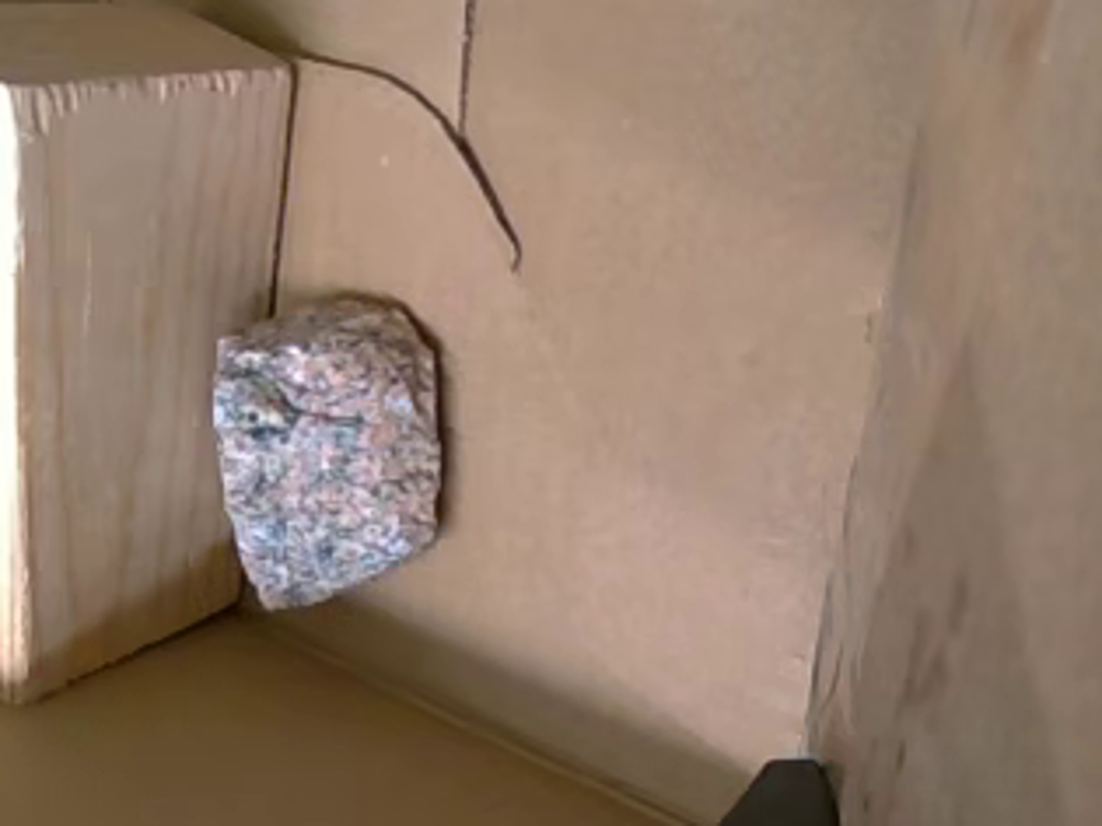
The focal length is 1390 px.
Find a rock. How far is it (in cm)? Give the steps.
Location: (323, 400)
Opposite edges: (312, 311), (354, 581)
Size in pixels = sqrt((354 - 312)^2 + (581 - 311)^2) = 273 px
Actual size ≈ 5.1 cm
Distance = focal length * actual size / size in pixels = 1390 * 5.1 / 273 = 26.0 cm
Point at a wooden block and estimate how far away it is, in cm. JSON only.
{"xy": [82, 155], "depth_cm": 21.0}
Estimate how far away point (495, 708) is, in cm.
28.9
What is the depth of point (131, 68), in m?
0.219
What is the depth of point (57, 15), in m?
0.229
